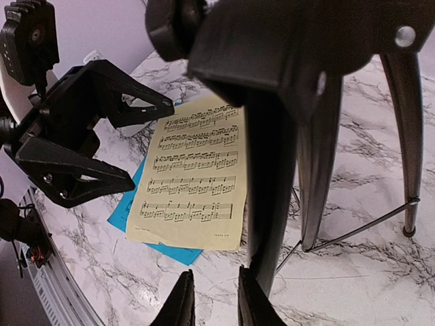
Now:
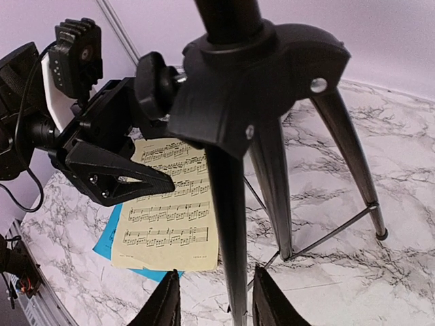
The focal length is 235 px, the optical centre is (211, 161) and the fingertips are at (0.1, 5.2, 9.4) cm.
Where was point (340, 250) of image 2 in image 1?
[370, 241]
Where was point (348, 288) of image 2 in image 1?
[374, 282]
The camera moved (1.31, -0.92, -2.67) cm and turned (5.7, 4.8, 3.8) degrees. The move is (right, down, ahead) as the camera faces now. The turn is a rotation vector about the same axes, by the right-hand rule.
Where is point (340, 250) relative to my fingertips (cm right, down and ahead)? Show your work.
Match in image 1: (370, 241)
Lens distortion: too large to triangulate
Depth ≈ 27.7 cm
Right of the camera ≈ 17.9 cm
Down from the camera ≈ 12.5 cm
Offset = (right, down, depth) - fingertips = (17.9, 12.5, 27.7) - (0.1, 5.2, 9.4) = (17.8, 7.3, 18.3) cm
Would closing now pinch that exact spot? no
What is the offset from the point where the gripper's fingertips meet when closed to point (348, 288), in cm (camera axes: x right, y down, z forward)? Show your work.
Match in image 1: (374, 282)
Lens distortion: too large to triangulate
Depth ≈ 24.3 cm
Right of the camera ≈ 18.1 cm
Down from the camera ≈ 16.8 cm
Offset = (right, down, depth) - fingertips = (18.1, 16.8, 24.3) - (0.1, 5.2, 9.4) = (18.0, 11.6, 14.9) cm
Would closing now pinch that exact spot? no
